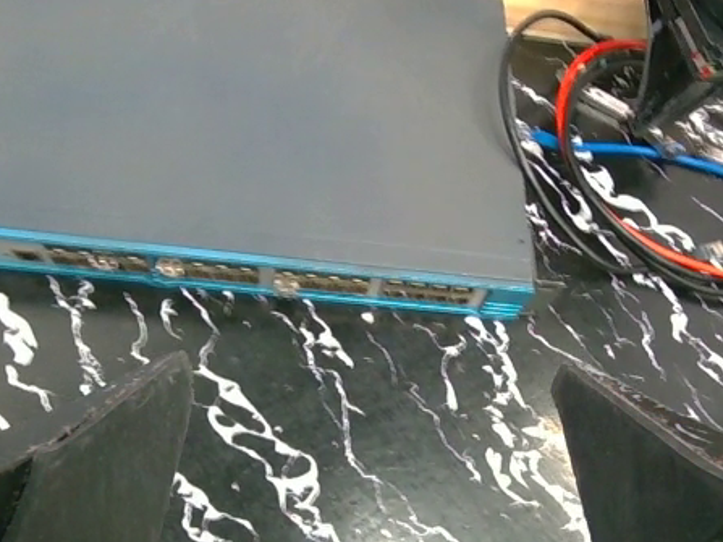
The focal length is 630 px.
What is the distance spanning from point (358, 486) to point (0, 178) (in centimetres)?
27.3

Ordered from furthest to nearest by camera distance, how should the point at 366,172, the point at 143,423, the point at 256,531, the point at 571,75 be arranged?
1. the point at 571,75
2. the point at 366,172
3. the point at 256,531
4. the point at 143,423

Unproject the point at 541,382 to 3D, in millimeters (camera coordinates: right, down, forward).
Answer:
(114, 71, 395)

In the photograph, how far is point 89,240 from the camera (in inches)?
14.20

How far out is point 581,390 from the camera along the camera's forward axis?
0.132 meters

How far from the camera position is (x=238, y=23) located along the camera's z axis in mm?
475

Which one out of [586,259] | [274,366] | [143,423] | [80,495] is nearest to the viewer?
[80,495]

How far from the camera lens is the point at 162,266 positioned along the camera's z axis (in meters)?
0.371

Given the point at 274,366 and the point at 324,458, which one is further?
the point at 274,366

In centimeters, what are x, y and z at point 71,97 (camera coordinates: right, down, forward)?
(-18.7, -11.2, 41.7)

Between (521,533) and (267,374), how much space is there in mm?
172

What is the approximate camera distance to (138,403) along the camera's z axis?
115 mm

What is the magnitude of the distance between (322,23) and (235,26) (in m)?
0.065

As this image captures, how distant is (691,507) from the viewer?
0.276 feet

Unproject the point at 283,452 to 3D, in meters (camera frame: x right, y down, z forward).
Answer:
(-0.044, 0.102, 0.354)

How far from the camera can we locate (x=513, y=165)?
431 millimetres

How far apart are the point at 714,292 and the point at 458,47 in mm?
262

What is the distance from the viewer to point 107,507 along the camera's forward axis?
10.2cm

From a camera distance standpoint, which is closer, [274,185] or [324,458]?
[324,458]

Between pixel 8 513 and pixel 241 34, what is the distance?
0.443 metres

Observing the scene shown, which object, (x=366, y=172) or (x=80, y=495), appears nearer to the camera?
(x=80, y=495)

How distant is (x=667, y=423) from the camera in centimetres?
10.0

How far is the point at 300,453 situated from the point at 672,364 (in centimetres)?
25.4
